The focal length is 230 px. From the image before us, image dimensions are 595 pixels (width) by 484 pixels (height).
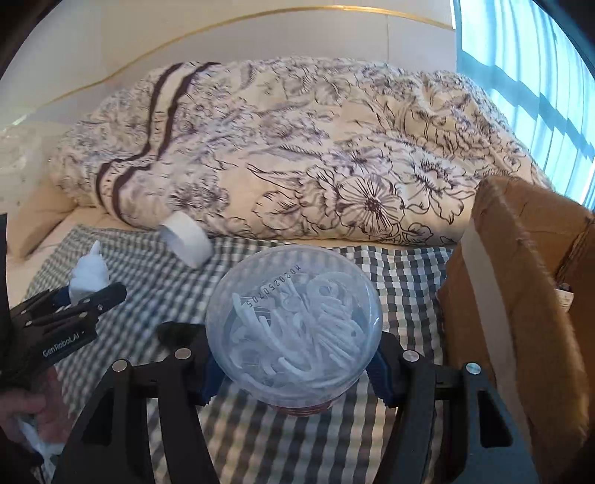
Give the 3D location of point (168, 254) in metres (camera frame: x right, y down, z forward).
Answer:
(-0.202, 0.007, 0.319)

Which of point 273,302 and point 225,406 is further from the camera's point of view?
point 225,406

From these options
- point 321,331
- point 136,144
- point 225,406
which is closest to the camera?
point 321,331

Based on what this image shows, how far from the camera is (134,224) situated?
0.355m

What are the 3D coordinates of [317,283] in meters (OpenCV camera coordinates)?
(0.007, 0.011, 0.078)

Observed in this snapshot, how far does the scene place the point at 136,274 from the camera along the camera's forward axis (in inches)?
11.50

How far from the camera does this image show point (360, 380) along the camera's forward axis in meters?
0.174

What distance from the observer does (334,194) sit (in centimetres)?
27.8

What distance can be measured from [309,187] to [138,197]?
0.304 m

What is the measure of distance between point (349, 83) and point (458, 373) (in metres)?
0.546

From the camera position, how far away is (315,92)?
0.435m

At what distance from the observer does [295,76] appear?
1.503ft

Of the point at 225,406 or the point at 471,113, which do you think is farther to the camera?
the point at 471,113

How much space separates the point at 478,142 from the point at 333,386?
41.5 centimetres

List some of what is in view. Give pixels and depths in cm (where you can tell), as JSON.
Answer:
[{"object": "toy", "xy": [89, 274]}, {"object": "tape", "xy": [185, 239], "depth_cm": 25.2}, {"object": "clear round jar", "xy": [293, 321]}, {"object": "open cardboard box", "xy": [521, 298]}]

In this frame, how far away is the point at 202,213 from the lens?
1.023 ft

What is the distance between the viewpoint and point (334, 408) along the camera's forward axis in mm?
158

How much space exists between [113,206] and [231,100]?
387 mm
